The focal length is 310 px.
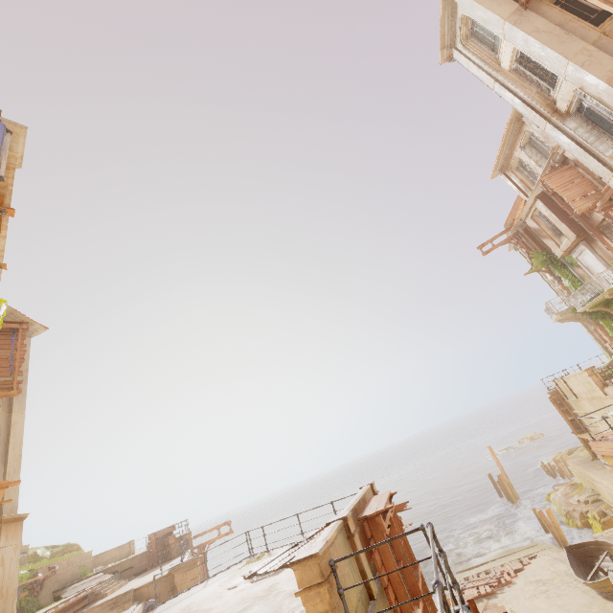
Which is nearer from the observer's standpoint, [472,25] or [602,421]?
[472,25]

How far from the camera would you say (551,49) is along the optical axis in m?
12.1

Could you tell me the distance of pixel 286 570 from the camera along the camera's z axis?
9.65m

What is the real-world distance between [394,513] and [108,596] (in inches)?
685

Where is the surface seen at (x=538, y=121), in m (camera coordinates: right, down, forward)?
(11.01, -8.79, 14.53)

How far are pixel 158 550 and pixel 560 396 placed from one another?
33.1 meters

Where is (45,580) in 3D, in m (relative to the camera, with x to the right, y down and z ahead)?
(-14.86, 15.63, 17.45)

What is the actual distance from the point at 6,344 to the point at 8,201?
380 inches

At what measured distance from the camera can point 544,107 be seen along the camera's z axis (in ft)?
46.0

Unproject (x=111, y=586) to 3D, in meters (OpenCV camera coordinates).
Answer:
(-11.45, 16.45, 18.00)

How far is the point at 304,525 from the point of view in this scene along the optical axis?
77.4 meters

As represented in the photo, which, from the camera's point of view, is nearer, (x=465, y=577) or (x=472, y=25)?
(x=472, y=25)

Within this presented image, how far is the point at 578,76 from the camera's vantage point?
38.2ft

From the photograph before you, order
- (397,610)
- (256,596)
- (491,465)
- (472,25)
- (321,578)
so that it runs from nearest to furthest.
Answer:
(321,578)
(397,610)
(256,596)
(472,25)
(491,465)

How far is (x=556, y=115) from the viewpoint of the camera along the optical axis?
1366 cm

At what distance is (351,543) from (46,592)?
2192 cm

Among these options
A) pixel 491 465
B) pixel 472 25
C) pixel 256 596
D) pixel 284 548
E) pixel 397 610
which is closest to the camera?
pixel 397 610

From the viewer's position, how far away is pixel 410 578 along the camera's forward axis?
8586 mm

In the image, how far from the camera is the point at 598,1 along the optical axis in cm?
1025

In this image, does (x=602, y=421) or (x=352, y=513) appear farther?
(x=602, y=421)

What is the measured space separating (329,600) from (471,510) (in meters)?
41.7

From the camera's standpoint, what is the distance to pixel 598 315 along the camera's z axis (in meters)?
21.5

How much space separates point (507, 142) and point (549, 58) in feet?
36.7
